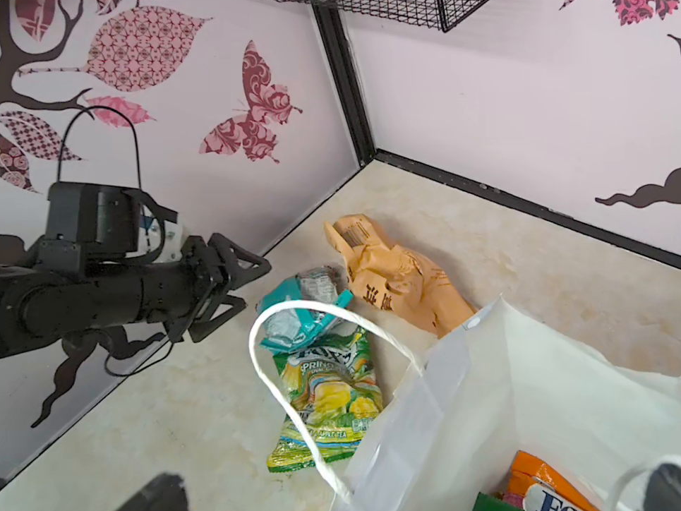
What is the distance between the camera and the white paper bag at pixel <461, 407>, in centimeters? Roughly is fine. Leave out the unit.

32

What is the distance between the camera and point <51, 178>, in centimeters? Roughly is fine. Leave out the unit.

64

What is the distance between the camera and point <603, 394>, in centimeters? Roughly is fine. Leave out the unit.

29

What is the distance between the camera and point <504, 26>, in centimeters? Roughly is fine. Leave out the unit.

58

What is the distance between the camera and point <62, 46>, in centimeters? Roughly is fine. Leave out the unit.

59

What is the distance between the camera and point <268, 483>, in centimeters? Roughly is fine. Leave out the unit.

55

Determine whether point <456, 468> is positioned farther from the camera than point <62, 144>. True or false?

false

